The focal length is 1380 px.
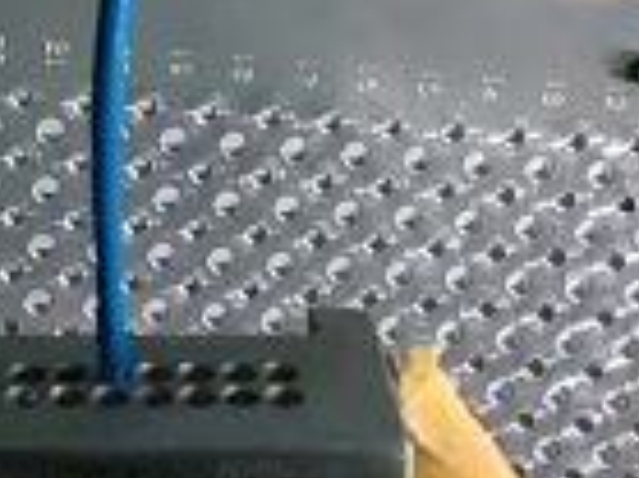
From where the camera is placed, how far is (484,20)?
1.464ft

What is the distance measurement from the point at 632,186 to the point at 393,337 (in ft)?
0.30

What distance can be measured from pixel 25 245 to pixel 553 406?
0.19m

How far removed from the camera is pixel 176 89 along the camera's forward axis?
0.44 metres

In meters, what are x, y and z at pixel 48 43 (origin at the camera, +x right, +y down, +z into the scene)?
(-0.085, -0.062, 0.429)

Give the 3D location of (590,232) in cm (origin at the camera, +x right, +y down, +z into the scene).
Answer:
(8.9, -0.3, 47.8)

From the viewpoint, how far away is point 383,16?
44.1cm

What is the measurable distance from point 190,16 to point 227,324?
4.17 inches

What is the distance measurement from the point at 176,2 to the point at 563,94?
0.13m

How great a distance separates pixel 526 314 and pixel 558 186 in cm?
4.6

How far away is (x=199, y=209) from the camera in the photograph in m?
0.45

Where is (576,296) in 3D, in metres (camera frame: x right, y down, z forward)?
(0.086, 0.019, 0.484)

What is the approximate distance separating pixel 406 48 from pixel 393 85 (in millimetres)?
12

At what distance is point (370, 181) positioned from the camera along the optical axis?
459 mm

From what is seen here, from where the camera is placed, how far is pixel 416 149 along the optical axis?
1.514ft

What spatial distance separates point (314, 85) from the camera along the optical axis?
1.462 feet

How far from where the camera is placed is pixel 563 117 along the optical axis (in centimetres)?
46.0

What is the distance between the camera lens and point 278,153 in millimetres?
451
